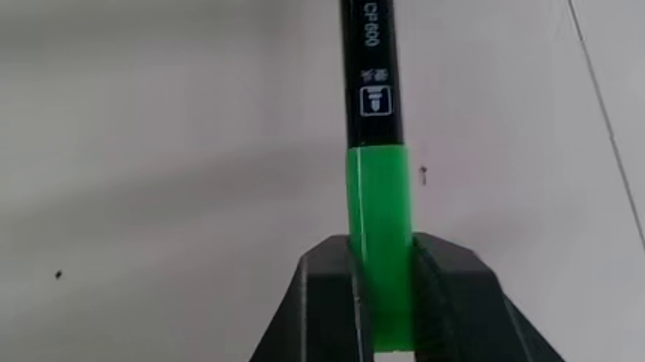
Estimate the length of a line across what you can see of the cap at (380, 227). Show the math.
Physical size ≈ 3.3 cm
Endpoints: (377, 145), (386, 350)
Size in the image = sqrt((386 - 377)^2 + (350 - 145)^2) = 205 px
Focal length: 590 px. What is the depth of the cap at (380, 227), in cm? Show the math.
Distance = focal length * physical size / size in the image = 590 * 3.3 / 205 = 9.5 cm
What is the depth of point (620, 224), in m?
0.214
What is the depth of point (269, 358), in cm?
6.8
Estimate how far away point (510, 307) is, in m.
0.072
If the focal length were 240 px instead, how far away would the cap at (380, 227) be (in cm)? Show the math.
Distance = focal length * physical size / size in the image = 240 * 3.3 / 205 = 3.9 cm
